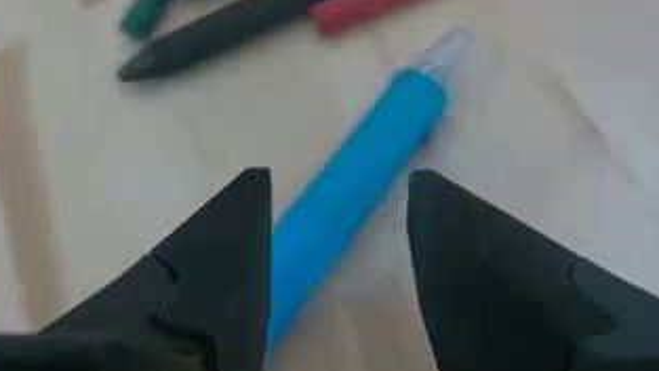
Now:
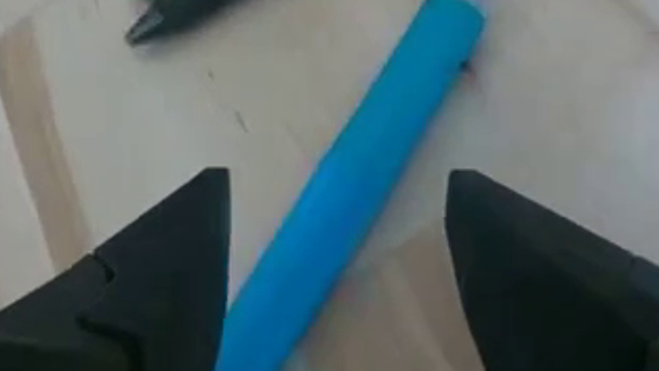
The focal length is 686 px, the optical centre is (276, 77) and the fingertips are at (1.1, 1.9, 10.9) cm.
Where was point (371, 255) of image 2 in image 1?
[325, 297]
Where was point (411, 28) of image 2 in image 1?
[383, 98]
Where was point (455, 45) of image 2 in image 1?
[420, 118]
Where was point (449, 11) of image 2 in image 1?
[417, 87]
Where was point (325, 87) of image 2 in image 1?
[298, 141]
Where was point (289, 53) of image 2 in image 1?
[268, 107]
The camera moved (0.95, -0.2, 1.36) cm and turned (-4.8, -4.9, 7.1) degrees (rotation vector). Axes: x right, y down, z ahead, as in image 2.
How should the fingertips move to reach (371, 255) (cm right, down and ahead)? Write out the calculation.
Match in image 1: (325, 297)
Lens distortion: small
Without the rotation = (325, 297) rotated by (4.8, 4.9, -7.1) degrees = (406, 226)
Shift in x = 406 − 371 = 35 px
Pixels from centre = 406 − 276 = 130 px
Depth = (focal length × move right − pixels from centre × move ahead) ÷ shift = (686 × 0.95 − 130 × 1.36) ÷ 35 = (651.7 − 176.8) ÷ 35 = 474.9 ÷ 35 = 13.6 cm
Right of the camera = (x − centre x) × depth ÷ focal length = (371 − 276) × 13.6 ÷ 686 = 1.9 cm
Down from the camera = (y − centre y) × depth ÷ focal length = (255 − 77) × 13.6 ÷ 686 = 3.5 cm
From the fingertips = (right, down, depth) − fingertips = (1.9, 3.5, 13.6) − (1.1, 1.9, 10.9) = (0.8, 1.6, 2.7) cm
Between the fingers? no
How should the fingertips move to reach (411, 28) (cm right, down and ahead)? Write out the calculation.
Match in image 1: (383, 98)
Lens distortion: small
Without the rotation = (383, 98) rotated by (4.8, 4.9, -7.1) degrees = (442, 23)
Shift in x = 442 − 411 = 31 px
Pixels from centre = 442 − 276 = 166 px
Depth = (focal length × move right − pixels from centre × move ahead) ÷ shift = (686 × 0.95 − 166 × 1.36) ÷ 31 = (651.7 − 225.76) ÷ 31 = 425.94 ÷ 31 = 13.7 cm
Right of the camera = (x − centre x) × depth ÷ focal length = (411 − 276) × 13.7 ÷ 686 = 2.7 cm
Down from the camera = (y − centre y) × depth ÷ focal length = (28 − 77) × 13.7 ÷ 686 = -1.0 cm
From the fingertips = (right, down, depth) − fingertips = (2.7, -1.0, 13.7) − (1.1, 1.9, 10.9) = (1.6, -2.9, 2.8) cm
Between the fingers? no
